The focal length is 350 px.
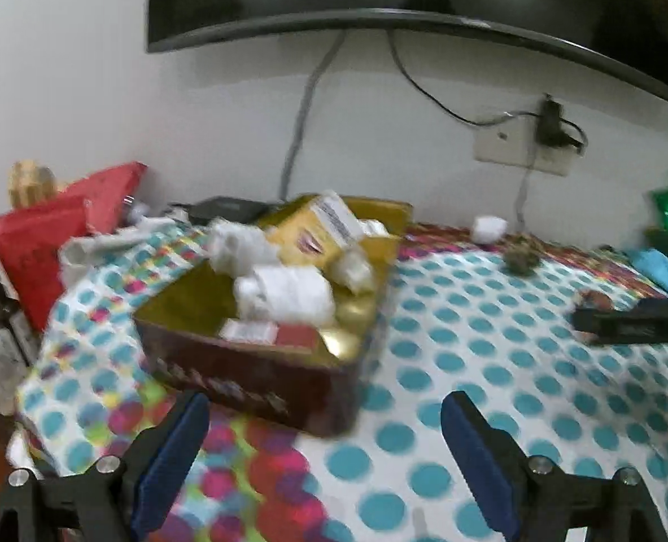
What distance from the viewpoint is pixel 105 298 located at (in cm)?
31.8

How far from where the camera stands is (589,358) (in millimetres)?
242

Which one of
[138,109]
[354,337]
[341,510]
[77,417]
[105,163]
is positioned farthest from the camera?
[105,163]

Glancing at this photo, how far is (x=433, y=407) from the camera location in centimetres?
20.8

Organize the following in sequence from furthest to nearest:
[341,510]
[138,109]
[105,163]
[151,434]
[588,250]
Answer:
[105,163]
[138,109]
[588,250]
[341,510]
[151,434]

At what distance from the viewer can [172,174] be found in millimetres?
602

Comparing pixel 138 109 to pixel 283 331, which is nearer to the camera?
pixel 283 331

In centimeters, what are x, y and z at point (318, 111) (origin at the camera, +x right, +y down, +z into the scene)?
(-2.3, -25.7, 51.7)

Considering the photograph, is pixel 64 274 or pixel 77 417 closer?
pixel 77 417

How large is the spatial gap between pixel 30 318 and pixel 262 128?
0.485 meters

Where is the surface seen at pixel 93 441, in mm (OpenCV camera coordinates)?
(-154, 106, 162)

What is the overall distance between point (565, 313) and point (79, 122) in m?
0.945

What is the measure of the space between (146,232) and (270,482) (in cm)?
42.5

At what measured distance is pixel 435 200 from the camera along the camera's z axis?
0.544 metres

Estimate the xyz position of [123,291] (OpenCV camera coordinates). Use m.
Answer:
(-0.233, 0.019, 0.335)

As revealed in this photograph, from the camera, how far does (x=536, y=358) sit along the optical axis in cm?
24.8

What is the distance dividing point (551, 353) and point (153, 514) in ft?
1.001

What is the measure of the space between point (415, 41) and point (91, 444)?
0.609 m

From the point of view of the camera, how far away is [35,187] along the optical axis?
0.390 meters

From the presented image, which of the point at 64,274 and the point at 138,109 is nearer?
the point at 64,274

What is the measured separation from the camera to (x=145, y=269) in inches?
14.87

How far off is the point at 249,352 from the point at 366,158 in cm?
43.7

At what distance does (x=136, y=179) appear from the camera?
0.563 meters
